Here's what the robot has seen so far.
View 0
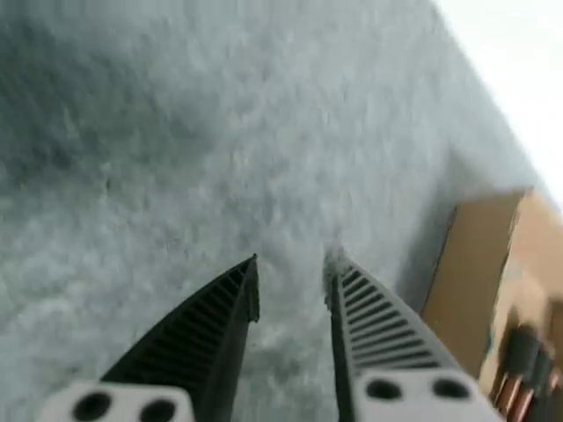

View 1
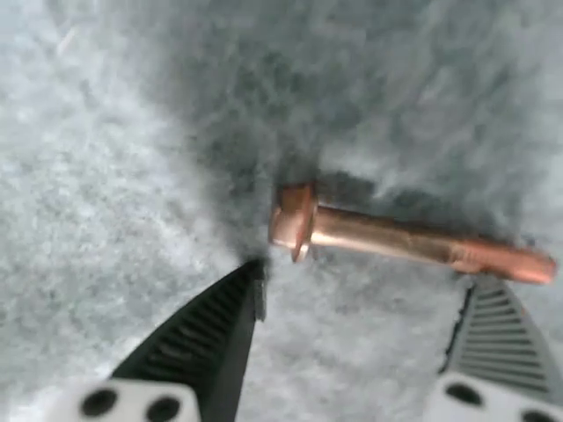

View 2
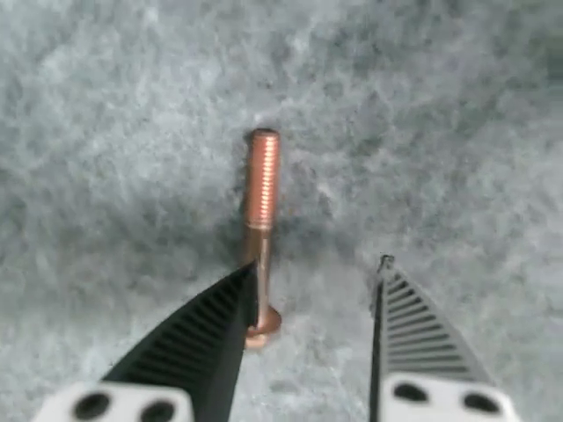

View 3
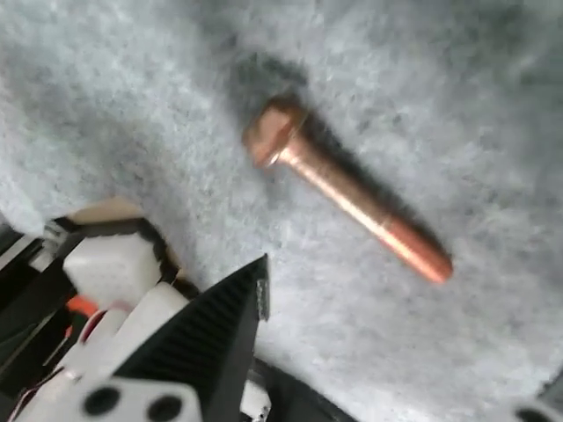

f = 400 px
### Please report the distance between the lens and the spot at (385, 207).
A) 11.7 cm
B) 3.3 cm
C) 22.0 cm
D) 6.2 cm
A)

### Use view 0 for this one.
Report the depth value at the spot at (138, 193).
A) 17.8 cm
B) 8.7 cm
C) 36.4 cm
A)

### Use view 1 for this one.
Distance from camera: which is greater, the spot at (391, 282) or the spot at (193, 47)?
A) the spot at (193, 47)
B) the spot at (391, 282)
B)

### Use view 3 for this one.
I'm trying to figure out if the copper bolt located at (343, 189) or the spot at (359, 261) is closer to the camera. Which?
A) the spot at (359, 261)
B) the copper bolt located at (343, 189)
B)

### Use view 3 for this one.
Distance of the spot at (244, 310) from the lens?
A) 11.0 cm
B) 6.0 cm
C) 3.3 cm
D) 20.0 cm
A)

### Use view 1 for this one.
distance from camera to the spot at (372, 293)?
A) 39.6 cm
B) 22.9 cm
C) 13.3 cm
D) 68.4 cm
C)

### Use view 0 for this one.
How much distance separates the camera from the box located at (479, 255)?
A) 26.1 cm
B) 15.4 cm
A)

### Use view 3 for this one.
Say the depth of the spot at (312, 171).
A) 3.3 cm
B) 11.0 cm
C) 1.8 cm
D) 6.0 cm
B)

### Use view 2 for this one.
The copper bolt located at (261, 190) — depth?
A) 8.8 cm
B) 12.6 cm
B)

